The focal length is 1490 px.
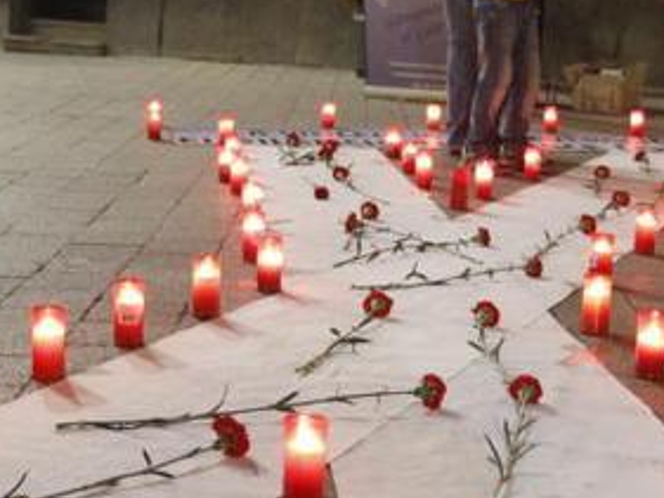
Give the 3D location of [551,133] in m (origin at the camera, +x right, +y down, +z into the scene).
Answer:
(1.27, -0.67, 8.61)

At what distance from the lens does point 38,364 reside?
11.4ft

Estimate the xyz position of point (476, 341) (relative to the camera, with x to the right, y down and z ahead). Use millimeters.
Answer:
(395, 252, 4093)

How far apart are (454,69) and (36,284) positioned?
12.1ft

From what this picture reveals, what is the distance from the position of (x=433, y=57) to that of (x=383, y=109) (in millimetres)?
617

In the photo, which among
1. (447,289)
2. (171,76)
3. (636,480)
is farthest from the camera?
(171,76)

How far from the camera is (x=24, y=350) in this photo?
377cm

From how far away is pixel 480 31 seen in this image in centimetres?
732

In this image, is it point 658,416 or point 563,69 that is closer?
point 658,416

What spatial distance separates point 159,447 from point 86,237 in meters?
2.36

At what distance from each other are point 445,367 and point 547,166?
4.08 meters

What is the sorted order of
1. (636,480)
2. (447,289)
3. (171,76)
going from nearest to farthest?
(636,480)
(447,289)
(171,76)

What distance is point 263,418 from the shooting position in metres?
3.31

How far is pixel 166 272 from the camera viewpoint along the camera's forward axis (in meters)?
4.78

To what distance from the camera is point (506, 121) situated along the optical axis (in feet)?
25.0

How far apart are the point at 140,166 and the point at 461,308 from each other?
3.01 meters

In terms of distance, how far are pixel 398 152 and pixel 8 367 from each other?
449 centimetres

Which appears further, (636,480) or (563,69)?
(563,69)

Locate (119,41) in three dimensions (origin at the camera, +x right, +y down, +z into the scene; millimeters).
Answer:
(-2035, -1991, 14254)

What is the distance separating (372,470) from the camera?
300 cm

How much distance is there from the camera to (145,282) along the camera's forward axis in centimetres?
459

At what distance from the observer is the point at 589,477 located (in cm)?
302

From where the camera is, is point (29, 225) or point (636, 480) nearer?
point (636, 480)
